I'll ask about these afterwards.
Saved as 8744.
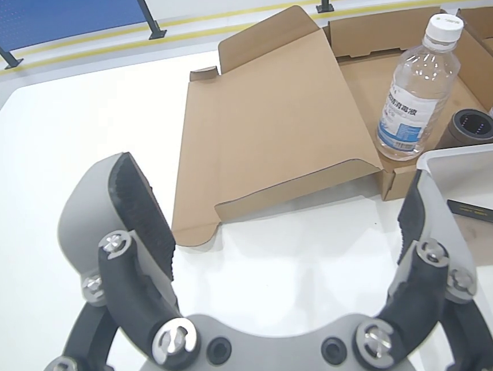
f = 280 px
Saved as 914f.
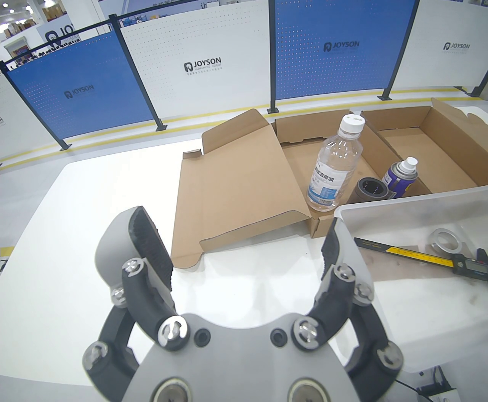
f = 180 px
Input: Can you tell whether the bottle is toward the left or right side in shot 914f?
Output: Right.
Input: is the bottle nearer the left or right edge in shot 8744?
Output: Right.
